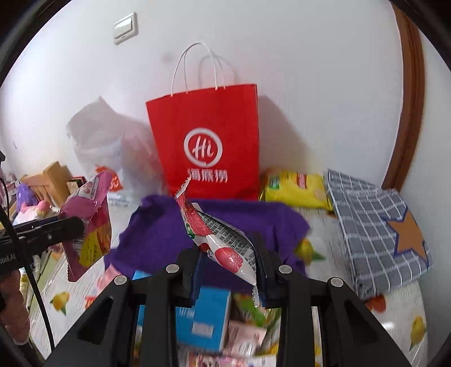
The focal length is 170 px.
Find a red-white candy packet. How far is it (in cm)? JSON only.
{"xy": [224, 244], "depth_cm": 8.7}
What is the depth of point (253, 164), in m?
0.342
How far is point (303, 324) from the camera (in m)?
0.045
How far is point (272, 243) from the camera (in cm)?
31.1
